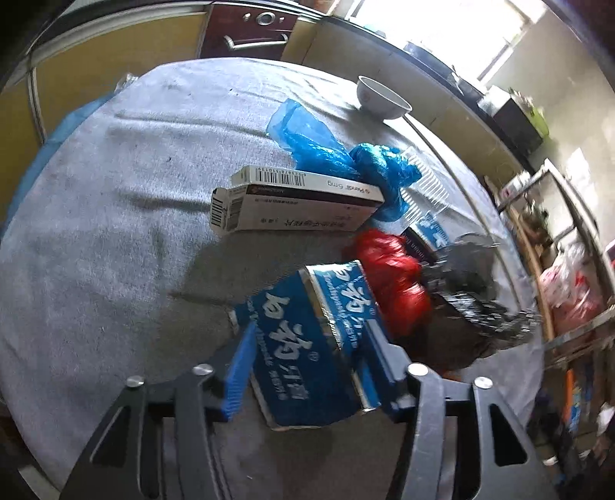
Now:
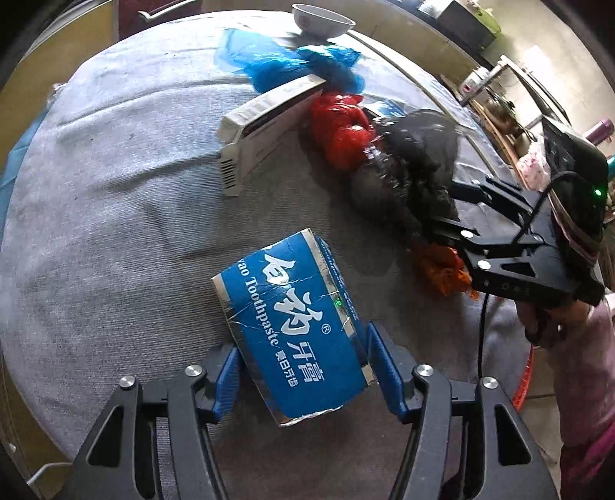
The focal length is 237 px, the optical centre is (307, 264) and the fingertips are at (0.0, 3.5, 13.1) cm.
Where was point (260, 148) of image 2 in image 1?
[268, 217]
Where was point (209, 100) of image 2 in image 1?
[249, 152]
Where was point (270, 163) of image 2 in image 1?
[275, 237]
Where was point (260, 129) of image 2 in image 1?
[272, 198]
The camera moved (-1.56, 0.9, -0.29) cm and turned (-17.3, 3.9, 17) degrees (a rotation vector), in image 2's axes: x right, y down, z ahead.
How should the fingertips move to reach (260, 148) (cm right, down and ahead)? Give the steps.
In image 1: (268, 217)
Lens distortion: too large to triangulate
Depth by eye ~ 14.1 cm
Right of the camera ~ -3.1 cm
Down from the camera ~ -7.6 cm
From the fingertips = (right, down, depth) - fingertips = (-3.1, -7.6, 14.1) - (0.0, 3.5, 13.1) = (-3.1, -11.1, 1.0) cm
Between the fingers? no
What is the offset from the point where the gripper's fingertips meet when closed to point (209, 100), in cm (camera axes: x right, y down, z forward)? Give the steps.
In image 1: (249, 152)
Lens distortion: too large to triangulate
Depth by eye ~ 15.9 cm
Right of the camera ~ -8.6 cm
Down from the camera ~ -14.4 cm
From the fingertips = (right, down, depth) - fingertips = (-8.6, -14.4, 15.9) - (0.0, 3.5, 13.1) = (-8.6, -17.9, 2.8) cm
Between the fingers? no
